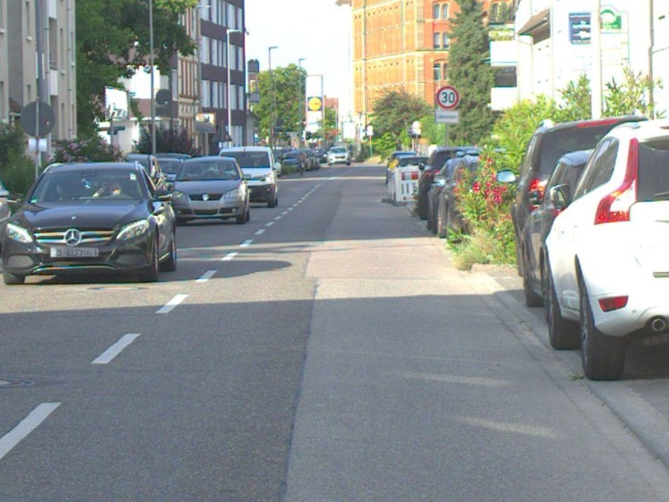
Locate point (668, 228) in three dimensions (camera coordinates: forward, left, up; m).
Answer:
(16.32, -2.06, 0.14)

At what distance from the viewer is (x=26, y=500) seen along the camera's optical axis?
37.3ft

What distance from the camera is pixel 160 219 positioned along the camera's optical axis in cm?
3072

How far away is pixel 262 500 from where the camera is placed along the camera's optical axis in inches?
449

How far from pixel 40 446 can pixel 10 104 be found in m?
65.8

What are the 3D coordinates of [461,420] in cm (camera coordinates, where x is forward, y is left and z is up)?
(1492, -72, -95)

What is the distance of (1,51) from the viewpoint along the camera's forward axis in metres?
75.1

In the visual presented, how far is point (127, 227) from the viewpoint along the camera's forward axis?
30572 mm

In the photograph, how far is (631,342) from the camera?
1664 centimetres

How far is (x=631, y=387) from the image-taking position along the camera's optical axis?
661 inches

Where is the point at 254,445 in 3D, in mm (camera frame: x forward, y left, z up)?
(13514, 416, -992)

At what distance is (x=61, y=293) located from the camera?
2754cm

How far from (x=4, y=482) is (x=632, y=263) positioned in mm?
5629

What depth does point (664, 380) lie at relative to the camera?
17.4 m
